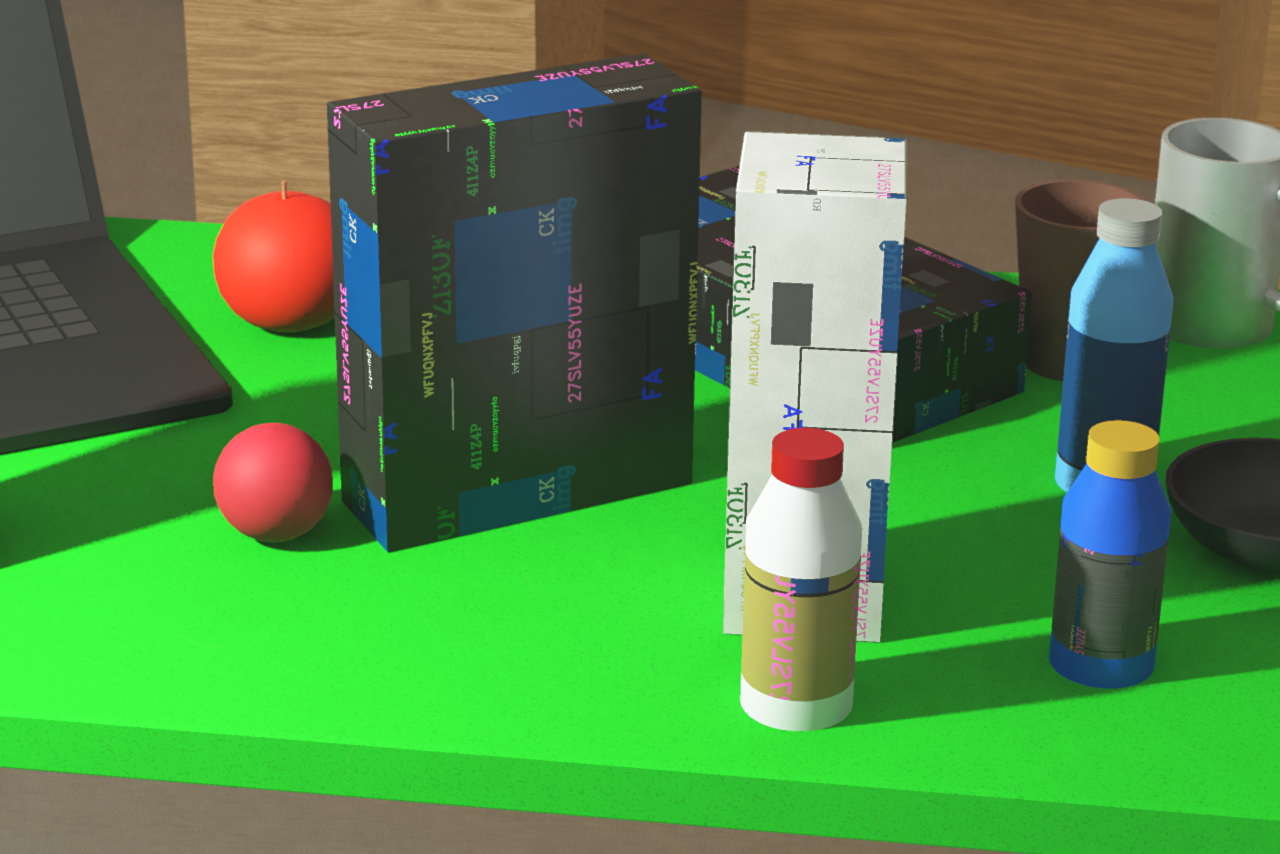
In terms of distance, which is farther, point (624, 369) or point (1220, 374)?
point (1220, 374)

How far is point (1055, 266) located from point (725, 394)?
18.7cm

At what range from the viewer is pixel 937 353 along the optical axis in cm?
145.8

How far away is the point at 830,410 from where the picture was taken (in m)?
1.230

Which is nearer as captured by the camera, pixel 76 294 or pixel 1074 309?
pixel 1074 309

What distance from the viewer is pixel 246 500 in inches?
52.15

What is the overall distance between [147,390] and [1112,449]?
0.533 meters

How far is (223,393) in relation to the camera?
1.477m

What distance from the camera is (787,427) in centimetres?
123.5

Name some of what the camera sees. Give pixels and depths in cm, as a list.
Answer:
- bottle (1115, 333): 136.4 cm

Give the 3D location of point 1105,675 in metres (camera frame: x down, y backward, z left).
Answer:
(0.109, -1.244, -0.204)

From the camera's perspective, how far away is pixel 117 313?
1.565 metres

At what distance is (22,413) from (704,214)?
39.2 centimetres

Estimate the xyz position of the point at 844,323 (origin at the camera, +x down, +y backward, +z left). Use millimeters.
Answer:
(-44, -1211, -87)

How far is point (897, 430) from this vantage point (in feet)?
4.786

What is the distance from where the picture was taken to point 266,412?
4.866 ft

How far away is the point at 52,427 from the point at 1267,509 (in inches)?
24.02

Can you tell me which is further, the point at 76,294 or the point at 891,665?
the point at 76,294
